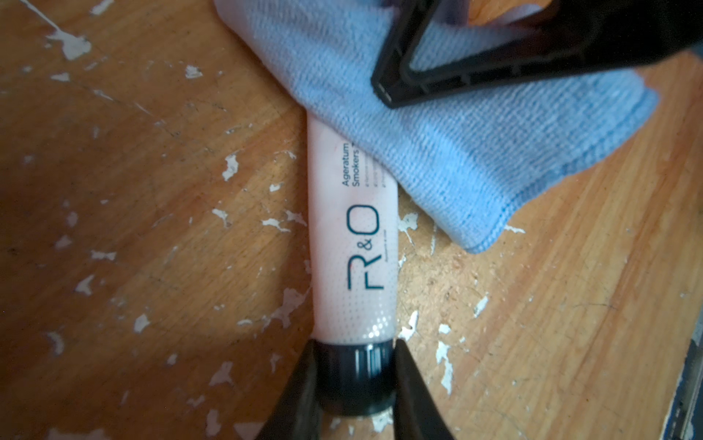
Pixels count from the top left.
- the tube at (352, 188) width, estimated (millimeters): 32
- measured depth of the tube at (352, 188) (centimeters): 9.5
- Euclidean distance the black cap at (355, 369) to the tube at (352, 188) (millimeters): 58
